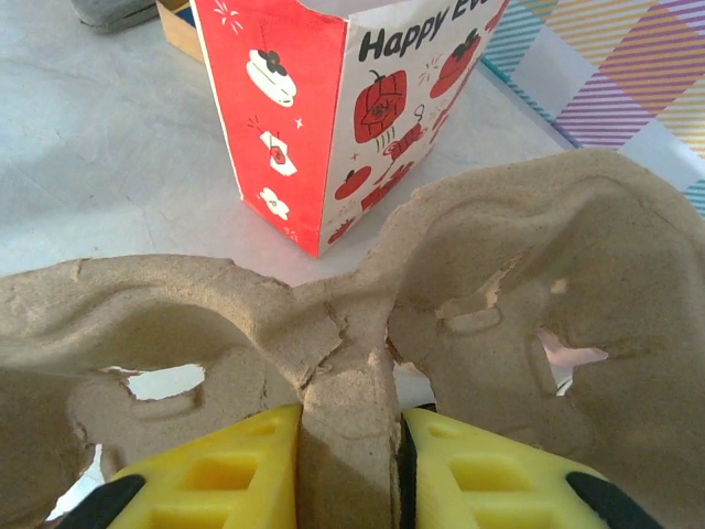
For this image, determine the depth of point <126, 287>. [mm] 79 millimetres
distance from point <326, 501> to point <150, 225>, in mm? 429 millimetres
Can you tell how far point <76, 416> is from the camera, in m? 0.108 metres
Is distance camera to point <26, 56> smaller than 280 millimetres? No
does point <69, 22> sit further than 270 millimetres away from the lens Yes
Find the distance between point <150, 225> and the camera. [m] 0.443 metres
